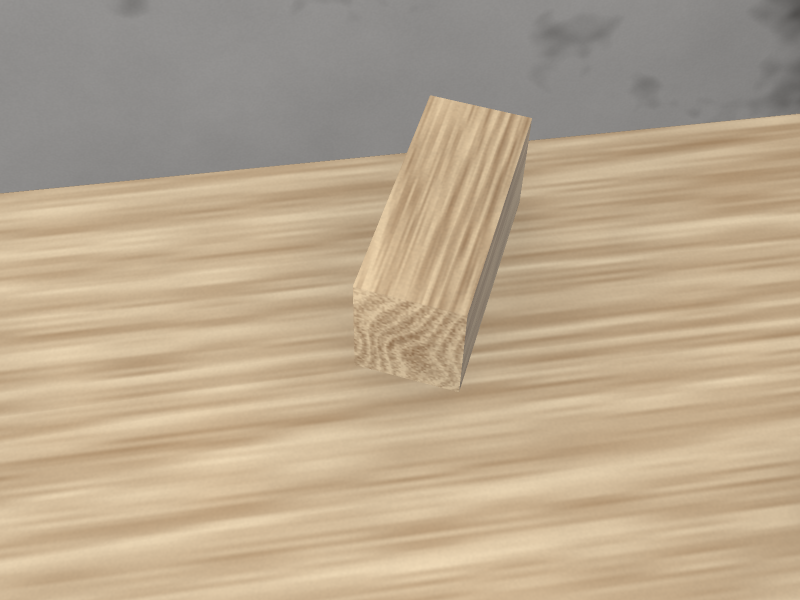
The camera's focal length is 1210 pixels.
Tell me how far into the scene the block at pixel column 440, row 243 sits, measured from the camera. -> 24.9 centimetres
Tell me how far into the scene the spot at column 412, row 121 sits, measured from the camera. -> 36.8 centimetres
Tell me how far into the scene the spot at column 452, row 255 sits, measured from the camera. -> 24.7 centimetres
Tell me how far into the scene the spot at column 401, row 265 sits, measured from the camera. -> 24.5 centimetres
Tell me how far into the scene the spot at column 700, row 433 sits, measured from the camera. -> 25.6 centimetres
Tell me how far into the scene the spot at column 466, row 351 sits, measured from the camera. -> 25.5 centimetres
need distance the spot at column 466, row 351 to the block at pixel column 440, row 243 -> 2.4 centimetres
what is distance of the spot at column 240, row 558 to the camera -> 23.8 centimetres
